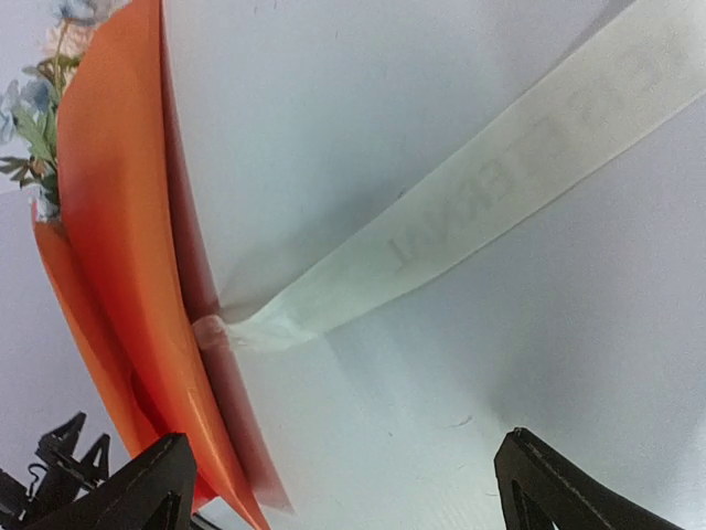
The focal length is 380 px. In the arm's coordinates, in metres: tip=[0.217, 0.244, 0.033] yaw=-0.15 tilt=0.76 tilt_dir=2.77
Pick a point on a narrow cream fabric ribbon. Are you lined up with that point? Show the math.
Narrow cream fabric ribbon: pixel (638, 72)
Spot straight below the gripper: (429, 393)
Gap right in the image ≈ 0.050 m
Gap up in the image ≈ 0.099 m
Image right, in the arm's axes = (cos(yaw), sin(yaw)) = (cos(-0.15), sin(-0.15)) = (0.989, -0.149)
Image up, in the arm's axes = (-sin(yaw), cos(yaw)) = (0.149, 0.989)
Move = gap right × image right + gap up × image up = 0.050 × (0.989, -0.149) + 0.099 × (0.149, 0.989) = (0.064, 0.090) m
New position = tip + move = (0.217, 0.244) + (0.064, 0.090) = (0.281, 0.334) m
Distance to move = √(0.064² + 0.090²) = 0.110 m
Lined up (within 0.02 m)? 0.110 ≥ 0.02, so no
